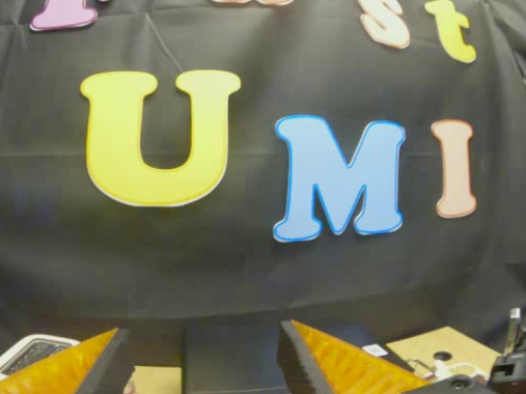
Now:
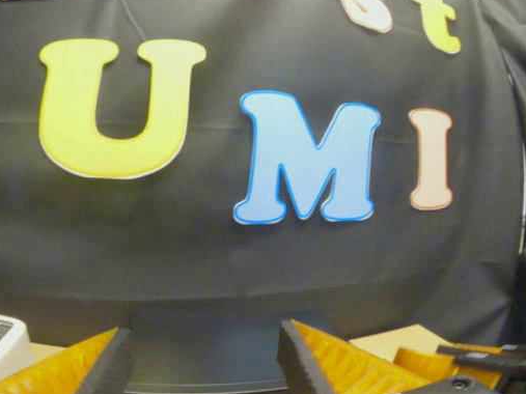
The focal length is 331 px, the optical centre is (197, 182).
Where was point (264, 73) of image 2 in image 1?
[295, 97]
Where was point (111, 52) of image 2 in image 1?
[150, 84]
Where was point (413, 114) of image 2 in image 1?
[435, 126]
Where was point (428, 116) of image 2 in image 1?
[450, 127]
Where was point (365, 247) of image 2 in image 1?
[396, 256]
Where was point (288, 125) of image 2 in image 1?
[321, 147]
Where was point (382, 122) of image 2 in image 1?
[407, 137]
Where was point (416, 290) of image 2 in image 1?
[445, 295]
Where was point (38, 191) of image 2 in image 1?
[87, 219]
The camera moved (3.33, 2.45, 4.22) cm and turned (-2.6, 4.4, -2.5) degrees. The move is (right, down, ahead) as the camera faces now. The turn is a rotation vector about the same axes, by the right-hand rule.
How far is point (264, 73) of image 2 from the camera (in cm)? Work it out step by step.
In image 1: (295, 97)
Lens distortion: too large to triangulate
Estimated depth ≈ 65.7 cm
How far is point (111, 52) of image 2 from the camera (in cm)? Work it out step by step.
In image 1: (150, 84)
Lens distortion: too large to triangulate
Estimated depth ≈ 61.6 cm
